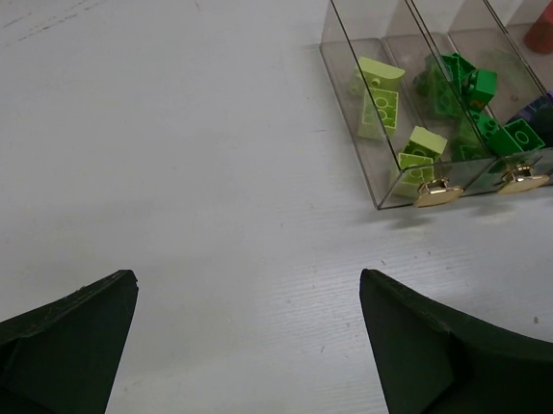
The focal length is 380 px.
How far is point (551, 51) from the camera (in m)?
0.438
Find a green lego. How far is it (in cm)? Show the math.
Position in the image: (481, 82)
Opposite edges: (479, 69), (479, 111)
Apparent size = 111 − 69 = 42 px
Actual size ≈ 4.0 cm
Depth = focal length × actual size / apparent size = 380 × 4.0 / 42 = 36.2 cm
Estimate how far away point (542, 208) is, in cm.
35.3
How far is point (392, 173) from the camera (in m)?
0.307
